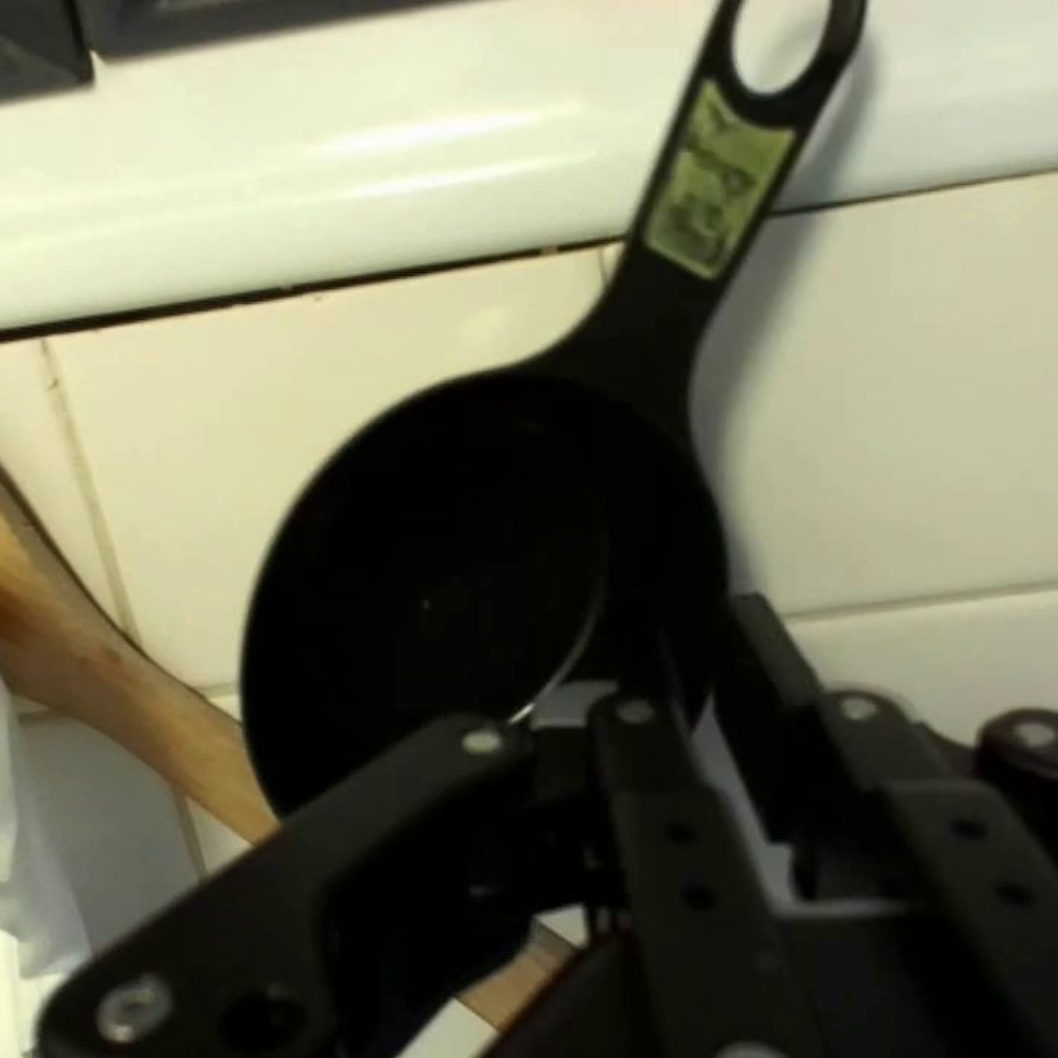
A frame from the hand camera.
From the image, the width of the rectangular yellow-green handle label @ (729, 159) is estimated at 1.6 centimetres.
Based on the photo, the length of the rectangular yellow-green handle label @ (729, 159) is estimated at 2.5 centimetres.
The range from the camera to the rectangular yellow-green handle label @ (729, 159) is 18.2 centimetres.
